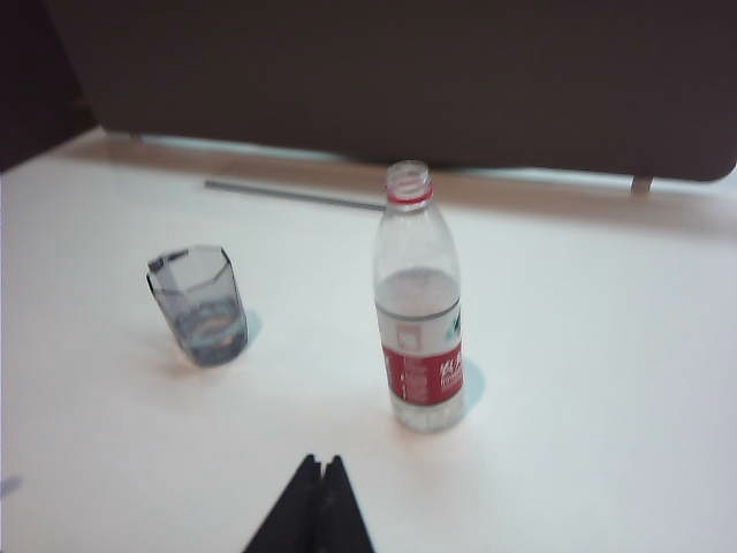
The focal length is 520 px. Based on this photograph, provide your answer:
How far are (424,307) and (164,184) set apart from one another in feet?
2.485

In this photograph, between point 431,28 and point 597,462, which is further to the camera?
point 431,28

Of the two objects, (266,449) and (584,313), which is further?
(584,313)

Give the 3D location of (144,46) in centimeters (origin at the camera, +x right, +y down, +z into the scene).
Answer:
(-41.8, -41.4, 95.4)

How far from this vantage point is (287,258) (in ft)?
2.321

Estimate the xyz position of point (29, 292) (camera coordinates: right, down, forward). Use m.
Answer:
(-0.475, 0.024, 0.722)

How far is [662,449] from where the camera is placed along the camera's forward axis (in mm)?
411

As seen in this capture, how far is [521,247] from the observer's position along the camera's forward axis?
65.8 centimetres

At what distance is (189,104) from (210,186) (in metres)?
0.185

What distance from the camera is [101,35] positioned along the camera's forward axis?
0.988 meters

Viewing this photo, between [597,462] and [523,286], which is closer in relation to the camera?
[597,462]

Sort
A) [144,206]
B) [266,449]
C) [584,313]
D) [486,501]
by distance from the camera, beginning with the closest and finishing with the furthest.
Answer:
[486,501], [266,449], [584,313], [144,206]

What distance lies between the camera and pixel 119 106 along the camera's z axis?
1091mm

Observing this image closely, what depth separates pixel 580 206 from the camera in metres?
0.717

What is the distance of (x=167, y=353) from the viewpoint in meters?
0.580

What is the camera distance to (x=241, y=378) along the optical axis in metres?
0.533

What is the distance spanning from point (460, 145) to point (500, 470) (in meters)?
0.523

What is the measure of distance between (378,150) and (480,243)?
291 mm

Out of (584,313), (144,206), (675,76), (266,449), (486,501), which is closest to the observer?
(486,501)

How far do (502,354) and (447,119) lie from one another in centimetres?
40.8

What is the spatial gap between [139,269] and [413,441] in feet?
1.595

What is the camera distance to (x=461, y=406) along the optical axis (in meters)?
0.452

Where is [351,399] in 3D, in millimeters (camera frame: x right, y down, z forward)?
(-22, 117, 492)
